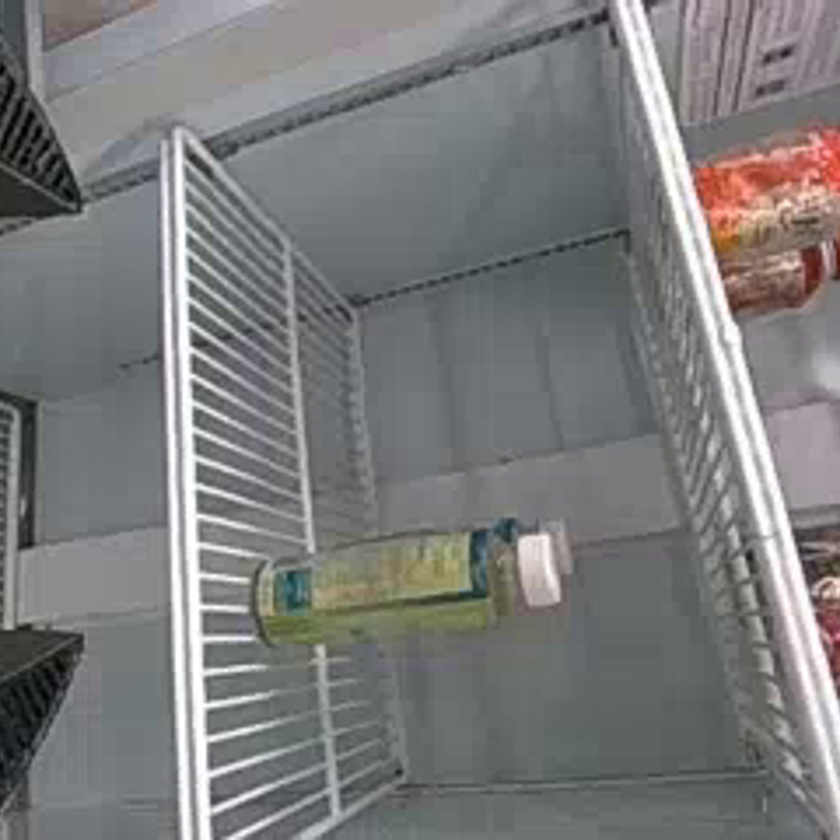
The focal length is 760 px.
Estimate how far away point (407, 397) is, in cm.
77.5
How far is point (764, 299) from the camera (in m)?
0.527
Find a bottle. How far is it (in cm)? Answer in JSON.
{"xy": [785, 190], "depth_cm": 40.6}
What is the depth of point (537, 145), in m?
0.571
